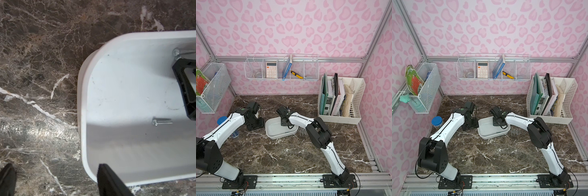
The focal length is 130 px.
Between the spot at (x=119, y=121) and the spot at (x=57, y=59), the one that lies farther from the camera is the spot at (x=119, y=121).
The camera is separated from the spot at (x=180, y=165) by 22.1 cm.
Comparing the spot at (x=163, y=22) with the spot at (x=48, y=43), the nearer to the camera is the spot at (x=48, y=43).
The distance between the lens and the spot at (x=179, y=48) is 21.7 cm.
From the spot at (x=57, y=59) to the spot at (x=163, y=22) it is 14.9 cm.
